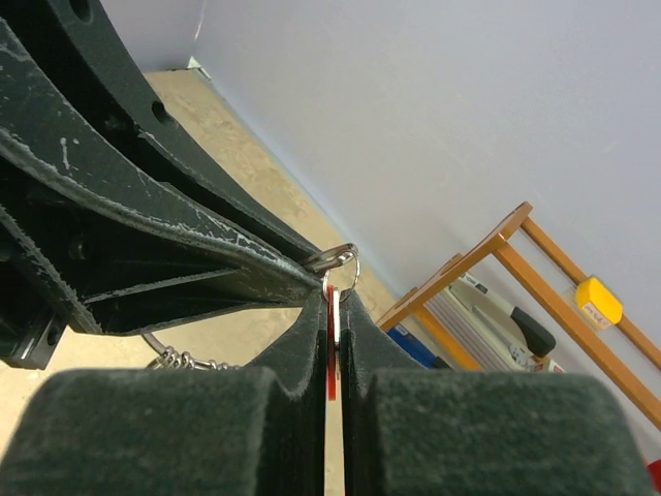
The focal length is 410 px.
Please tell me the depth of the point at (x=485, y=290) as seen from the camera.
A. 113.2 cm
B. 51.5 cm
B. 51.5 cm
At what distance from the camera does the point at (x=259, y=466) appear?
A. 3.3 cm
B. 2.2 cm
C. 5.0 cm
A. 3.3 cm
Of the point at (x=549, y=309) and the point at (x=522, y=289), which is a longer way from the camera?
A. the point at (x=549, y=309)
B. the point at (x=522, y=289)
B. the point at (x=522, y=289)
Is the point at (x=258, y=189) further away from the camera than the point at (x=578, y=94)?
A. No
B. Yes
B. Yes
Next, the distance between the point at (x=549, y=309) and the point at (x=259, y=466).
A. 40.9 cm
B. 58.7 cm
A. 40.9 cm
Determine whether the point at (x=637, y=417) is located at a distance greater than 100 cm from the camera.
A. No
B. Yes
A. No
Straight-line distance, the point at (x=637, y=417) to the point at (x=485, y=290)?
A. 29.5 cm
B. 43.6 cm
C. 20.0 cm
A. 29.5 cm
Please give distance of the point at (x=258, y=189) from the point at (x=578, y=94).
A. 48.5 cm
B. 104.3 cm
A. 48.5 cm
